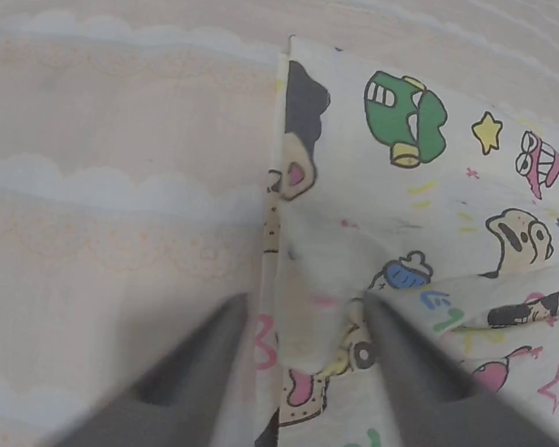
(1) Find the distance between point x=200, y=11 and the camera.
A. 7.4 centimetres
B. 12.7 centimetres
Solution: B
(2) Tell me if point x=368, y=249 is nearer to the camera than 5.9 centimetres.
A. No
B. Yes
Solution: A
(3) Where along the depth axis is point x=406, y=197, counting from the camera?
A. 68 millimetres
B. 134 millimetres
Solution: B
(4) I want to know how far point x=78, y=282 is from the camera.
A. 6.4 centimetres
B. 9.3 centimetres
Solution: B
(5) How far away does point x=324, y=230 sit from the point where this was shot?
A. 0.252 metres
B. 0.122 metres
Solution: B
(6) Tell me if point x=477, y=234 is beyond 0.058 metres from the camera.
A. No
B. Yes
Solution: B
